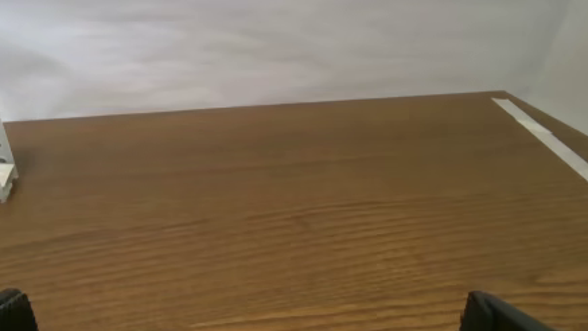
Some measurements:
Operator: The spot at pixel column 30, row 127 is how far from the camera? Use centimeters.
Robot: From the viewpoint of this photo, the spot at pixel column 30, row 127 is 54.3 centimeters away.
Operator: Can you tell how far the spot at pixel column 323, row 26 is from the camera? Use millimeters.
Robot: Along the camera's viewing axis, the spot at pixel column 323, row 26 is 615 millimeters out.
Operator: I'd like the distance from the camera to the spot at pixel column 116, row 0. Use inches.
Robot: In camera coordinates, the spot at pixel column 116, row 0 has a depth of 20.7 inches.
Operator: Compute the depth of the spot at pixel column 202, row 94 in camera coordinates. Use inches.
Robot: The estimated depth of the spot at pixel column 202, row 94 from the camera is 24.3 inches.
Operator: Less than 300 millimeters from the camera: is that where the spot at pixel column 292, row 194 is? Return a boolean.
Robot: False
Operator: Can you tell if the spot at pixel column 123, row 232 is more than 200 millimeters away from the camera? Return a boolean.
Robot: True
